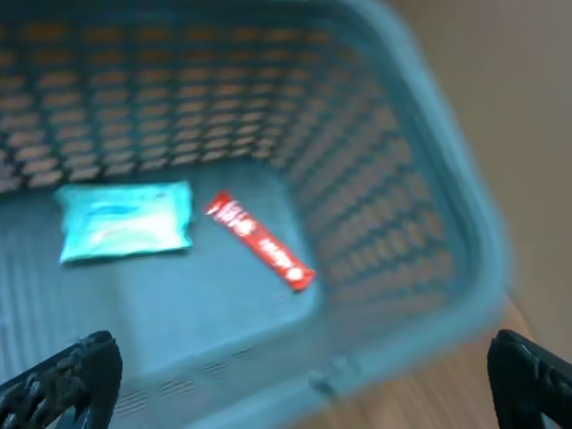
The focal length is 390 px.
Which edge of the image, right or left, is the gripper closer to than the red-orange snack packet near column 225, row 209 is?
A) left
B) right
Answer: B) right
Splitting the picture with one vertical line so the pale teal packet near column 124, row 219 and the red-orange snack packet near column 225, row 209 land on different sides, which side gets the pale teal packet near column 124, row 219: left or right?
A) right
B) left
Answer: B) left
